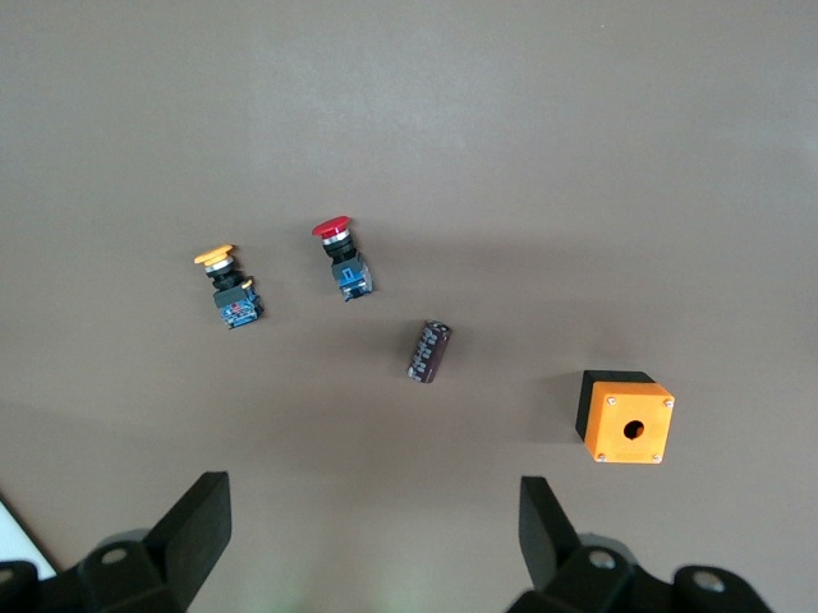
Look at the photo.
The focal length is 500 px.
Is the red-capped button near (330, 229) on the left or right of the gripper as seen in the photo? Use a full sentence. Relative to the end effector, the red-capped button near (330, 229) falls on the left.
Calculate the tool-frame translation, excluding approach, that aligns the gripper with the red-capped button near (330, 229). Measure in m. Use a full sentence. The in-plane displacement from the gripper axis to the red-capped button near (330, 229) amounts to 0.063 m left and 0.099 m up.
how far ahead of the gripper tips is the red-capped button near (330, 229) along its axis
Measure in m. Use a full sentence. The fingertips would come level with the red-capped button near (330, 229) after a forward move of 0.318 m.
